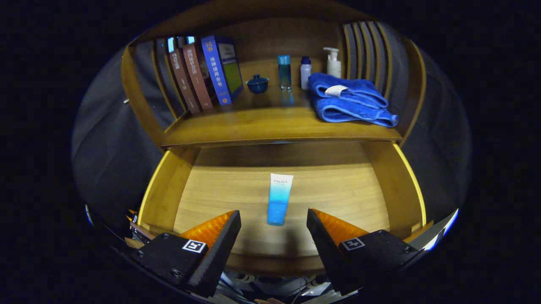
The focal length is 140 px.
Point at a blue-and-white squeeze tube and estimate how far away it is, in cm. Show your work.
Location: (279, 199)
Edge pixels: (268, 199), (288, 201)
Size in the image = √((288 - 268)² + (201 - 199)²) = 20 px
True size ≈ 3.9 cm
Distance from the camera = focal length × true size / size in the image = 140 × 3.9 / 20 = 27.3 cm
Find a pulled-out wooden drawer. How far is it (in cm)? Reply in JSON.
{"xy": [169, 190], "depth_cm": 24.1}
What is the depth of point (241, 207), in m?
0.257
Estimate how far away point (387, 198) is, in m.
0.206
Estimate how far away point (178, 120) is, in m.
0.296
